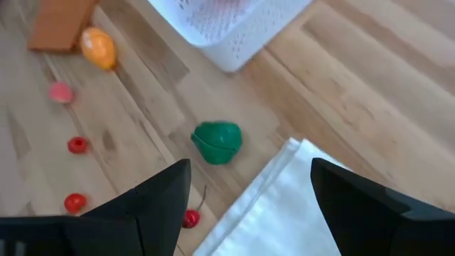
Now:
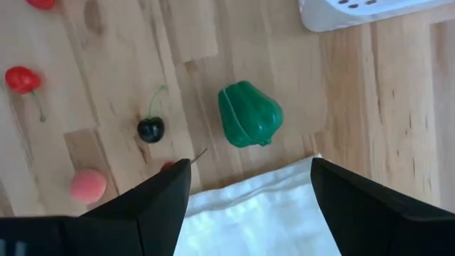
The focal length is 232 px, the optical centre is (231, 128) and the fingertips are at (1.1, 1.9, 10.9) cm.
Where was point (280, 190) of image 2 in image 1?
[271, 184]
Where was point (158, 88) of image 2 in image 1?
[157, 160]
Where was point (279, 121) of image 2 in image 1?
[236, 131]
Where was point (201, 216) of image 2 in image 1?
[224, 244]
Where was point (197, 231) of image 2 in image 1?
out of view
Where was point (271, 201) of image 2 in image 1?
[271, 197]
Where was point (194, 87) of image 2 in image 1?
[180, 148]
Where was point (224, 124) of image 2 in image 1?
[202, 153]
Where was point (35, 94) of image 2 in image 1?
[82, 209]
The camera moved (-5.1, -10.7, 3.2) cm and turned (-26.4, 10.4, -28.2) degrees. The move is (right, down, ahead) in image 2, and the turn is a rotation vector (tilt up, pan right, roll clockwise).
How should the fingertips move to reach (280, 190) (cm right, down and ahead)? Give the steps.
Same point in image 1: (271, 184)
Lens distortion: small
With the camera's turn undone = (271, 184) rotated by (26.4, -10.4, 28.2) degrees = (225, 81)
Disparity in y = 81 - 190 = -109 px
Pixels from centre = 81 - 128 = -47 px
Depth = (focal length * move down - pixels from centre * move ahead) / disparity = (232 * (-10.7) - (-47) * 3.2) / (-109) = (-2482.4 - (-150.4)) / (-109) = -2332 / (-109) = 21.4 cm
Right of the camera = (x - centre x) * depth / focal length = (280 - 231) * 21.4 / 232 = 4.5 cm
Down from the camera = (y - centre y) * depth / focal length = (190 - 128) * 21.4 / 232 = 5.7 cm
Offset = (right, down, depth) - fingertips = (4.5, 5.7, 21.4) - (1.1, 1.9, 10.9) = (3.4, 3.8, 10.5) cm
Between the fingers? no
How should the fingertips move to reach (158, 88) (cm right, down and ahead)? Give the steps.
Same point in image 1: (157, 160)
Lens distortion: small
With the camera's turn undone = (157, 160) rotated by (26.4, -10.4, 28.2) degrees = (121, -7)
Disparity in y = -7 - 88 = -95 px
Pixels from centre = -7 - 128 = -135 px
Depth = (focal length * move down - pixels from centre * move ahead) / disparity = (232 * (-10.7) - (-135) * 3.2) / (-95) = (-2482.4 - (-432)) / (-95) = -2050.4 / (-95) = 21.6 cm
Right of the camera = (x - centre x) * depth / focal length = (158 - 231) * 21.6 / 232 = -6.8 cm
Down from the camera = (y - centre y) * depth / focal length = (88 - 128) * 21.6 / 232 = -3.7 cm
Offset = (right, down, depth) - fingertips = (-6.8, -3.7, 21.6) - (1.1, 1.9, 10.9) = (-7.9, -5.6, 10.7) cm
Between the fingers? no
